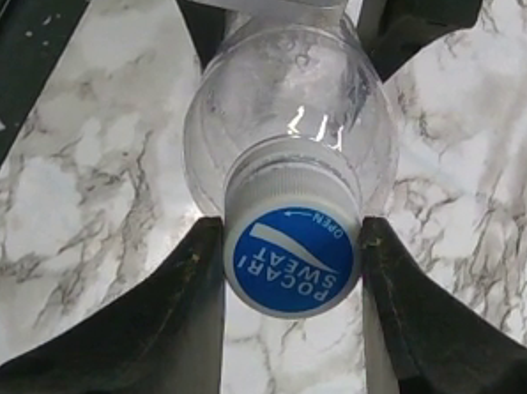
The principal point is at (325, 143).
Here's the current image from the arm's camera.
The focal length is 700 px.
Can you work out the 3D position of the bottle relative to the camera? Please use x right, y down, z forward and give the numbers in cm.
(-0.8, -0.1, 15.6)
